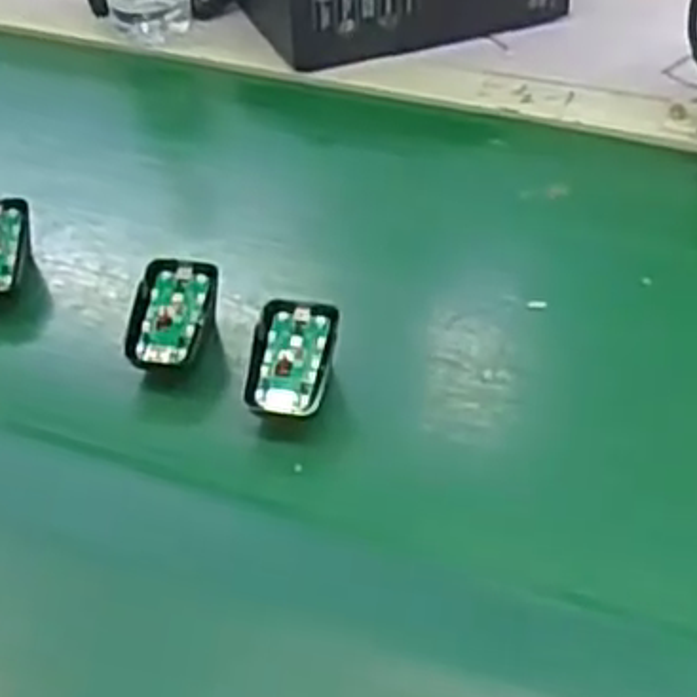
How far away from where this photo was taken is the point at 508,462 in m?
0.597

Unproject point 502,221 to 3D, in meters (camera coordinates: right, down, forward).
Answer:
(0.102, -0.084, 0.763)

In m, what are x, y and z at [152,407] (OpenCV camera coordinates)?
(-0.110, 0.034, 0.646)

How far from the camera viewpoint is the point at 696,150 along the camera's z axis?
81.0cm

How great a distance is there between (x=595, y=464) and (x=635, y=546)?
5.5 cm

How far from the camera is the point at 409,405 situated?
0.627 metres

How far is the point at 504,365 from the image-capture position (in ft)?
2.172

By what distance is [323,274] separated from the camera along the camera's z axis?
28.31 inches

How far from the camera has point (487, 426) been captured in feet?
2.029

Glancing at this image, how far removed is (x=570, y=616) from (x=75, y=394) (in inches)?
12.13

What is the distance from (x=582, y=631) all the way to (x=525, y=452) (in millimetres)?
114

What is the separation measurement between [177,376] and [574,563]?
0.254 metres

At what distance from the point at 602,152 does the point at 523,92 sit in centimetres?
8.7

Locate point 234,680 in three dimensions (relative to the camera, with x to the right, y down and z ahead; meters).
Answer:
(-0.049, 0.145, 0.492)

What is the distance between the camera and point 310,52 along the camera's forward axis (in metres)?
0.889

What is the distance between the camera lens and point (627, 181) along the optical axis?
80.0 centimetres

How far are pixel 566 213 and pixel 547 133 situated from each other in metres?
0.081

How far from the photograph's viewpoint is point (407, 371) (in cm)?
65.0
